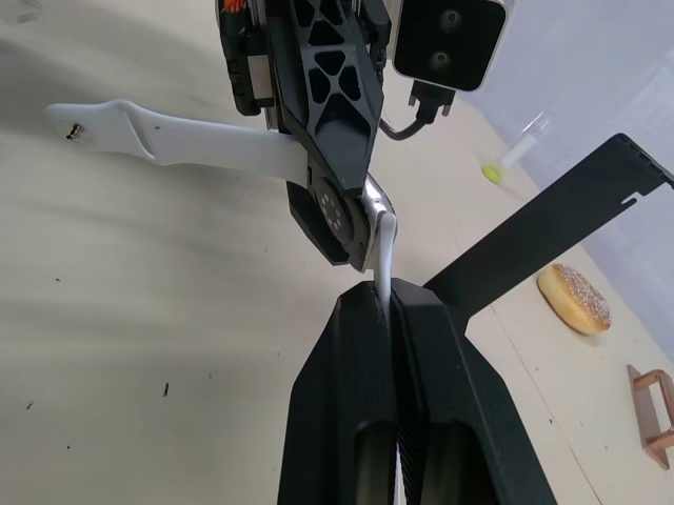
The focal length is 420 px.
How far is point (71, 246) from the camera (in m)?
0.181
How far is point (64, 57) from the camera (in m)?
0.254
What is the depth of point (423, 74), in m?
0.185
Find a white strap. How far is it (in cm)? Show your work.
Location: (116, 126)
Edge pixels: (45, 112), (306, 167)
Span in pixels = sqrt((306 - 45)^2 + (167 - 112)^2) = 267 px
Actual span: about 7.8 cm
Distance from the camera = focal length * actual span / span in pixels = 420 * 7.8 / 267 = 12.3 cm
